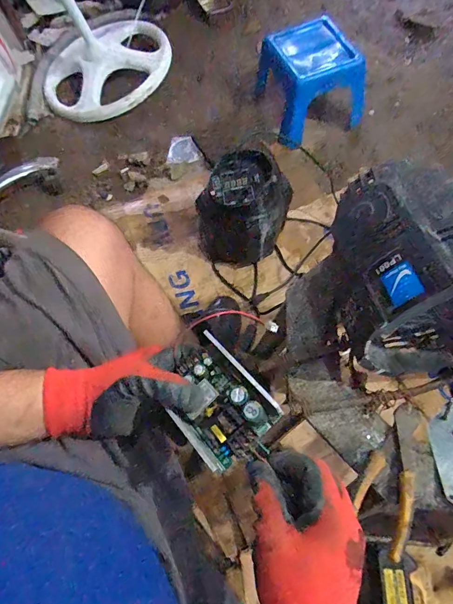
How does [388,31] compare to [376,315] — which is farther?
[388,31]

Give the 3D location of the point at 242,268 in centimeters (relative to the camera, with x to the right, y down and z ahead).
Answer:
(4.1, -8.9, 97.6)

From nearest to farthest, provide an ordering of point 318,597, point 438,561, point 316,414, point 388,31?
point 318,597
point 316,414
point 438,561
point 388,31

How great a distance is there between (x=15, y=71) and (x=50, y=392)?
148.4 centimetres

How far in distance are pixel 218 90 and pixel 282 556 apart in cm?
135.9

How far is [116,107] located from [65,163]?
10.23 inches

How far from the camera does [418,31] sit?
144.2cm

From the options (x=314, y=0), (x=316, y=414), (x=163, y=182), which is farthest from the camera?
(x=314, y=0)

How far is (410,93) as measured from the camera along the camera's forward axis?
1.26 m

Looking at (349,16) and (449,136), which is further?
(349,16)

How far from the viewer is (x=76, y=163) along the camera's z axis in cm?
120.0

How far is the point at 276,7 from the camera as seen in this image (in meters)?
1.64

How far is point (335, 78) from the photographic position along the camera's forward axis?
43.29 inches

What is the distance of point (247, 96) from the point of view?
4.013ft

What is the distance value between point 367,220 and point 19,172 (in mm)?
979

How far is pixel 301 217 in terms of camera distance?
3.456ft

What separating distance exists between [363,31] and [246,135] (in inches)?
27.80

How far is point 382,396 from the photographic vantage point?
483 mm

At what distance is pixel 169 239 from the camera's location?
1038 mm

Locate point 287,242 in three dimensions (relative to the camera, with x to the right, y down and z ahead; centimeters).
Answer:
(16.7, -16.4, 101.8)

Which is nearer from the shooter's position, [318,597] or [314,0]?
[318,597]

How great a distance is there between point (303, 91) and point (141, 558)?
48.50 inches

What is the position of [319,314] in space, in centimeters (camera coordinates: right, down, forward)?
(13.4, 1.8, 53.4)
